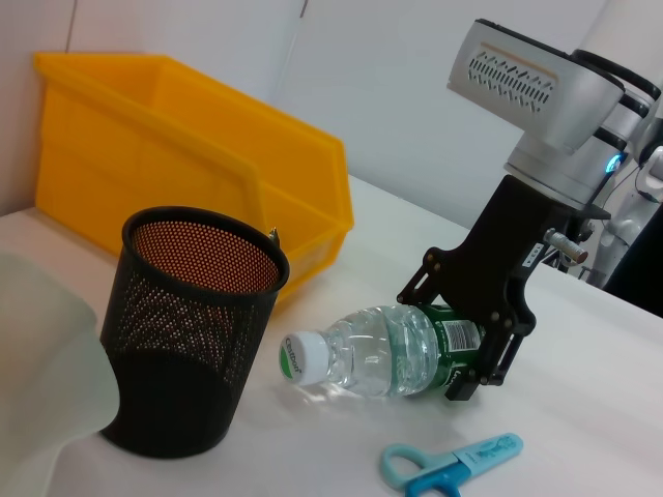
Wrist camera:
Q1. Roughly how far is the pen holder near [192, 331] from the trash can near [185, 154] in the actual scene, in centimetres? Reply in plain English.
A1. Taking depth into account, the pen holder near [192, 331] and the trash can near [185, 154] are 15.6 centimetres apart.

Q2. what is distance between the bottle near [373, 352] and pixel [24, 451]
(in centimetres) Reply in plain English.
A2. Between the bottle near [373, 352] and pixel [24, 451], the distance is 20.4 centimetres.

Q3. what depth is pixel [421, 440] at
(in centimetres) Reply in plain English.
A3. The range from the camera to pixel [421, 440] is 40.3 centimetres.

